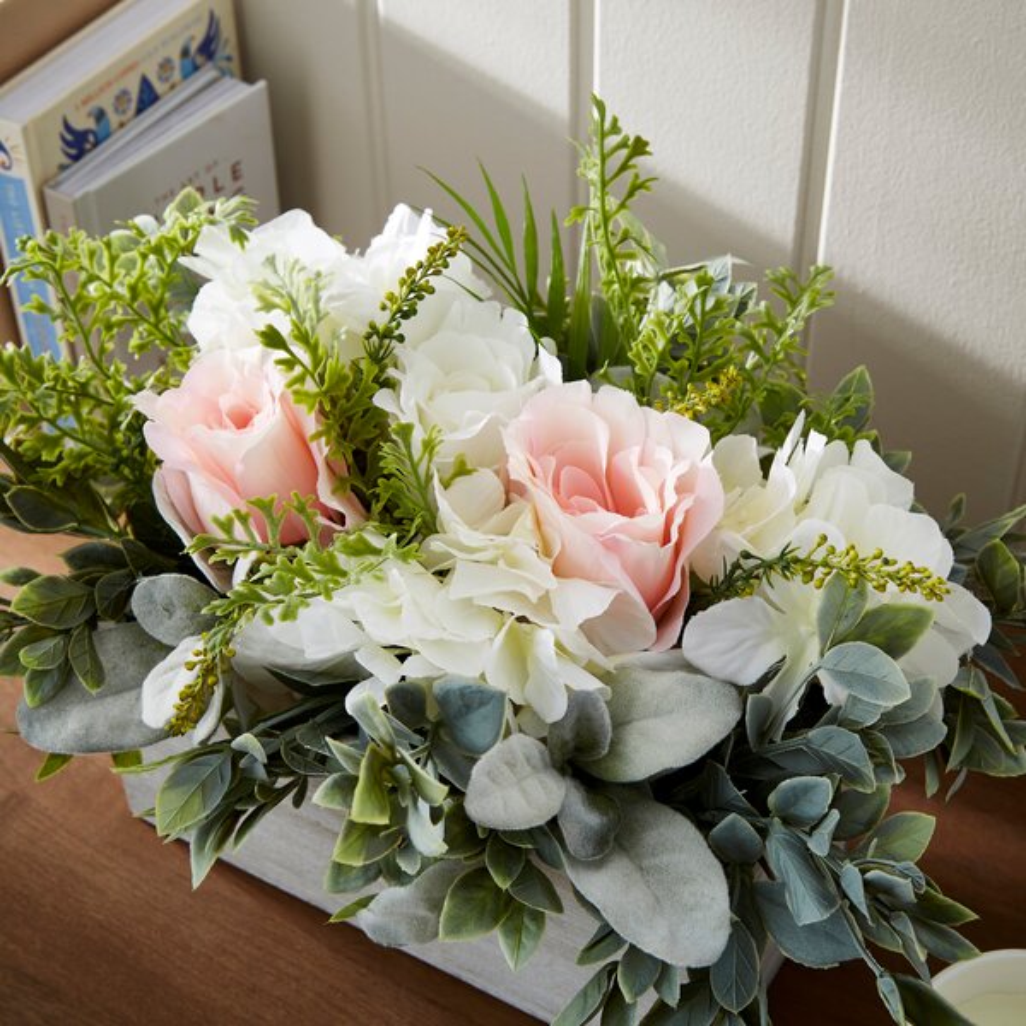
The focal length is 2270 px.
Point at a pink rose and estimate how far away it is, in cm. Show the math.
Position in the image: (618, 501)
Edge pixels: (570, 385), (672, 642)
Size in pixels = √((672 - 570)² + (642 - 385)²) = 277 px
Physical size ≈ 10.8 cm
Distance from the camera = focal length × physical size / size in pixels = 2270 × 10.8 / 277 = 88.5 cm
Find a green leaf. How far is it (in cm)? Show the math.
Position in the image: (659, 886)
Edge pixels: (621, 802), (715, 960)
Size in pixels = √((715 - 621)² + (960 - 802)²) = 184 px
Physical size ≈ 6.9 cm
Distance from the camera = focal length × physical size / size in pixels = 2270 × 6.9 / 184 = 85.1 cm
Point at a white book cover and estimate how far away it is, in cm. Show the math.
Position in the image: (175, 161)
Edge pixels: (47, 209), (269, 125)
Size in pixels = √((269 - 47)² + (209 - 125)²) = 237 px
Physical size ≈ 14.1 cm
Distance from the camera = focal length × physical size / size in pixels = 2270 × 14.1 / 237 = 135.1 cm
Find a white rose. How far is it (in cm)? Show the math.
Position in the image: (471, 380)
Edge pixels: (421, 430), (525, 325)
Size in pixels = √((525 - 421)² + (430 - 325)²) = 148 px
Physical size ≈ 6.0 cm
Distance from the camera = focal length × physical size / size in pixels = 2270 × 6.0 / 148 = 92.0 cm
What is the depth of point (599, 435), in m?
0.893
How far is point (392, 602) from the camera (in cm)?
87.6
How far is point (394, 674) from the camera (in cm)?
87.6
